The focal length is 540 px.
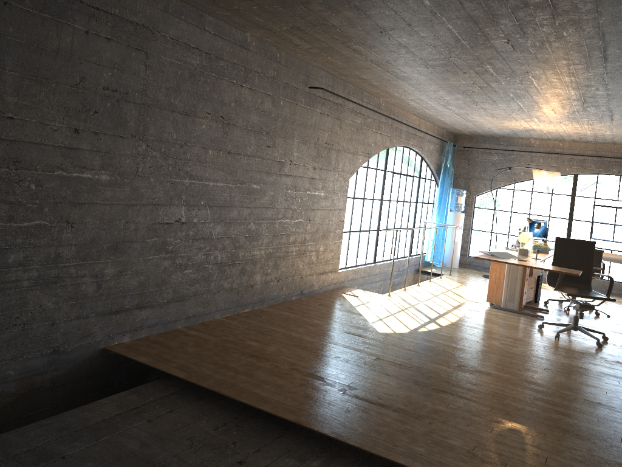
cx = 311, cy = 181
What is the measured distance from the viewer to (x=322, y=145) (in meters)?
6.04

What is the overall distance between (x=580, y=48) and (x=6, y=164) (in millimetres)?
3942

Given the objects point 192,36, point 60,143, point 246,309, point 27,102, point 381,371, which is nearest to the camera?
point 27,102

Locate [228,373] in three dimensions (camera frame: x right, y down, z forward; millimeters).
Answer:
(-536, 1246, 3490)

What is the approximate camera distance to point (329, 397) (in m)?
3.28

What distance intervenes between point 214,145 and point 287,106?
1.13m

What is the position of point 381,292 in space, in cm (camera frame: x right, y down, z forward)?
(105, 166, 801)

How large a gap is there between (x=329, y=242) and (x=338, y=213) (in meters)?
0.39

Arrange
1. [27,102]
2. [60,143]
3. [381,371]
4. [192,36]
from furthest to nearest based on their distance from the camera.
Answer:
[192,36] > [381,371] > [60,143] > [27,102]

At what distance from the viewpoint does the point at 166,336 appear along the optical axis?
13.4 feet

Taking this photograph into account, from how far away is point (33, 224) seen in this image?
10.4 ft

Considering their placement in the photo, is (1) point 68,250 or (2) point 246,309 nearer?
(1) point 68,250

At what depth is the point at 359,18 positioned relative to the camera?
12.8 ft

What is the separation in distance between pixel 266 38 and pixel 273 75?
1.36 feet

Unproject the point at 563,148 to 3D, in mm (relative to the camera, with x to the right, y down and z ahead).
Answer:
(4464, -576, 9461)

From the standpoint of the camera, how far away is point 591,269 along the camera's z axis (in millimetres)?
5835

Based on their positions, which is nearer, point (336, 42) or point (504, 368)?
point (504, 368)

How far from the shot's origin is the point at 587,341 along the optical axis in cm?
551

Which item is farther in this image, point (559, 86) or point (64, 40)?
point (559, 86)

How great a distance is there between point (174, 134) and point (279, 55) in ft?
5.11

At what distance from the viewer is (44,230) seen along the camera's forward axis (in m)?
3.23

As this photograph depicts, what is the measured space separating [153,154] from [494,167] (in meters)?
7.65

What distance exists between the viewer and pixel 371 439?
9.19ft
